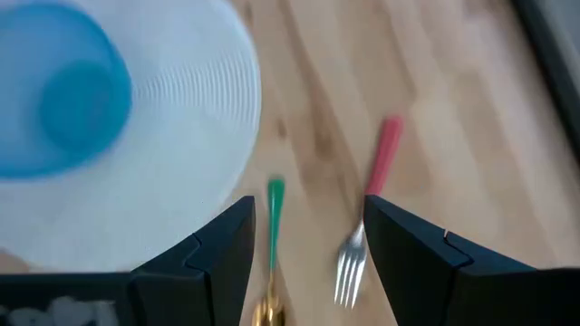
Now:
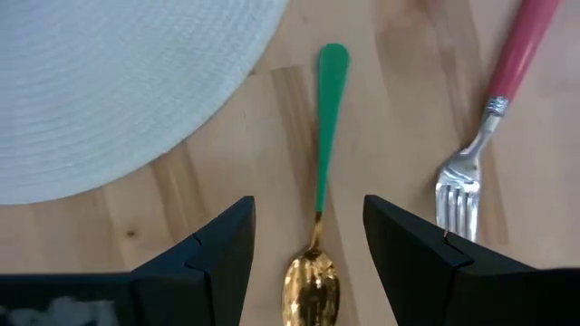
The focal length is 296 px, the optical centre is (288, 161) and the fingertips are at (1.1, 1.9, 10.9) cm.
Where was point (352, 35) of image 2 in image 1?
[286, 169]
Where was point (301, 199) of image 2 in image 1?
[261, 263]
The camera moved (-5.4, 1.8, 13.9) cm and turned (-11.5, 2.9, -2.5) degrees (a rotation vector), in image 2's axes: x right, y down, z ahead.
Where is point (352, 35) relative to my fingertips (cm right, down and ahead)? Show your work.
Same point in image 1: (286, 169)
Lens distortion: small
Without the rotation = (286, 169) rotated by (11.5, -2.9, 2.5) degrees = (272, 109)
Shift in x = 272 - 352 = -80 px
Pixels from centre = 272 - 288 = -16 px
Depth = (focal length × move right - pixels from centre × move ahead) / shift = (296 × (-5.4) - (-16) × 13.9) / (-80) = (-1598.4 - (-222.4)) / (-80) = -1376 / (-80) = 17.2 cm
Right of the camera = (x - centre x) × depth / focal length = (352 - 288) × 17.2 / 296 = 3.7 cm
Down from the camera = (y - centre y) × depth / focal length = (35 - 161) × 17.2 / 296 = -7.3 cm
Offset = (right, down, depth) - fingertips = (3.7, -7.3, 17.2) - (1.1, 1.9, 10.9) = (2.6, -9.2, 6.3) cm
Between the fingers? no
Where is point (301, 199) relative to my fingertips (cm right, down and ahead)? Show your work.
Same point in image 1: (261, 263)
Lens distortion: small
Without the rotation = (261, 263) rotated by (11.5, -2.9, 2.5) degrees = (244, 199)
Shift in x = 244 - 301 = -57 px
Pixels from centre = 244 - 288 = -44 px
Depth = (focal length × move right - pixels from centre × move ahead) / shift = (296 × (-5.4) - (-44) × 13.9) / (-57) = (-1598.4 - (-611.6)) / (-57) = -986.8 / (-57) = 17.3 cm
Right of the camera = (x - centre x) × depth / focal length = (301 - 288) × 17.3 / 296 = 0.8 cm
Down from the camera = (y - centre y) × depth / focal length = (199 - 161) × 17.3 / 296 = 2.2 cm
Offset = (right, down, depth) - fingertips = (0.8, 2.2, 17.3) - (1.1, 1.9, 10.9) = (-0.3, 0.3, 6.4) cm
Between the fingers? no
